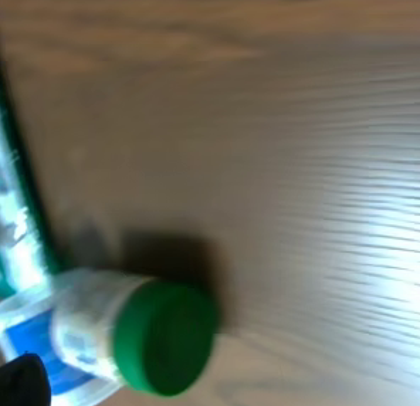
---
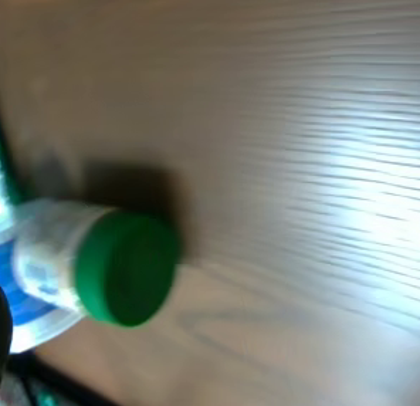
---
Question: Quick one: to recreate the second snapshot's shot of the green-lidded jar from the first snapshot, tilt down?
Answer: Yes.

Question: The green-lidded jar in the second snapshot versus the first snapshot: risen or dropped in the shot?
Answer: Risen.

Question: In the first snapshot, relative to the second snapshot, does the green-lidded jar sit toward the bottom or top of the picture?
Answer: Bottom.

